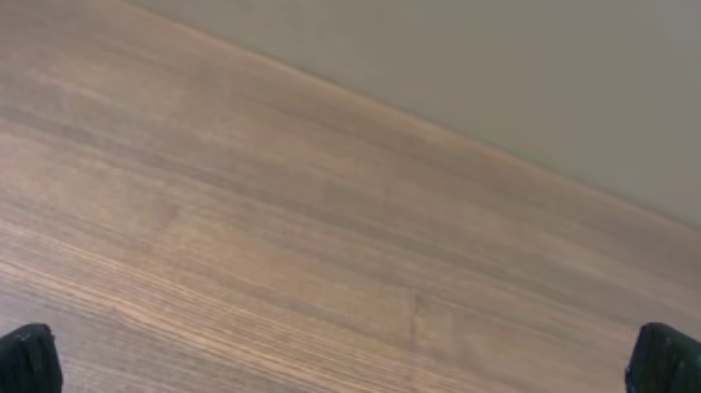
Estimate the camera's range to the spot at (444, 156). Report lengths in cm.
58.3 cm
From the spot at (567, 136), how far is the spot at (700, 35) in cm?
15.9 cm
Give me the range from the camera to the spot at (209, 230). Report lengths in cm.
37.1 cm
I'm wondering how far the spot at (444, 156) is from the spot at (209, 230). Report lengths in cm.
28.6 cm
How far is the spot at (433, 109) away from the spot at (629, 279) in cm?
25.3 cm
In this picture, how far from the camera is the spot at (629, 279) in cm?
52.1 cm
